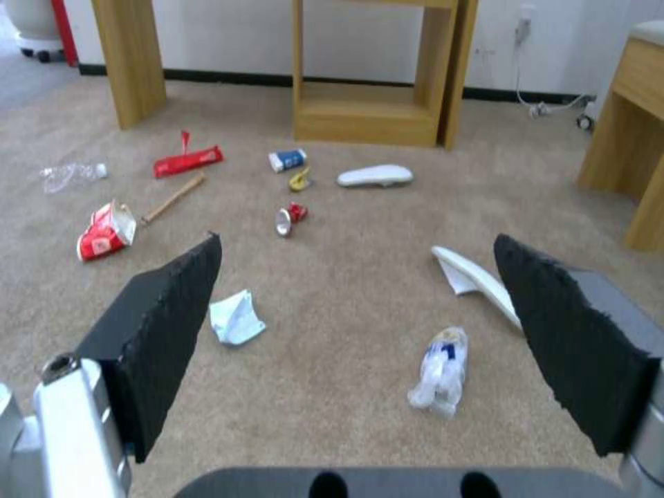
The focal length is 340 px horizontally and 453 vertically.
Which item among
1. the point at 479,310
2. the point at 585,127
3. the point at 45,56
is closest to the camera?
the point at 479,310

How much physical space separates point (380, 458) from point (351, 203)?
24.10 inches

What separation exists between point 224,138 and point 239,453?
3.351 ft

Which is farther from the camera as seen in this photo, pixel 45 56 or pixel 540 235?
pixel 45 56

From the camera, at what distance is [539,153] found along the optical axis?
135.5 centimetres

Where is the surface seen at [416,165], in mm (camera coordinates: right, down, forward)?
(305, -224, 1215)

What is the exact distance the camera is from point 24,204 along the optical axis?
926 mm

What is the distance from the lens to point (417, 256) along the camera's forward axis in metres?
0.85

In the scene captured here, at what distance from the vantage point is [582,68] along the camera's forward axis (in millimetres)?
1787

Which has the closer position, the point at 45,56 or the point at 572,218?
the point at 572,218

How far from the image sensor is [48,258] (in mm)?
775

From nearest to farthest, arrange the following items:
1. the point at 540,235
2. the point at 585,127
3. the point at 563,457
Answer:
1. the point at 563,457
2. the point at 540,235
3. the point at 585,127

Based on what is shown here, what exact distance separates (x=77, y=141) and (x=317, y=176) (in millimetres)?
921

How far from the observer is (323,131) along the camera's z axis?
130.7 centimetres

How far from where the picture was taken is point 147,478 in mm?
467

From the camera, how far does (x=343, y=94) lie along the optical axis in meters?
1.47

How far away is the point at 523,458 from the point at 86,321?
0.81 meters

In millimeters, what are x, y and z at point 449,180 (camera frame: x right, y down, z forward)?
(407, -175, 1149)

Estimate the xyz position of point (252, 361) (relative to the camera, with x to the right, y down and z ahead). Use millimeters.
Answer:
(-148, 158, 611)

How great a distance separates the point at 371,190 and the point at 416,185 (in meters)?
0.16

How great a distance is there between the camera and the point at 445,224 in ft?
3.13

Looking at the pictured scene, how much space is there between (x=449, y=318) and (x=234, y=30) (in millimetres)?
1613
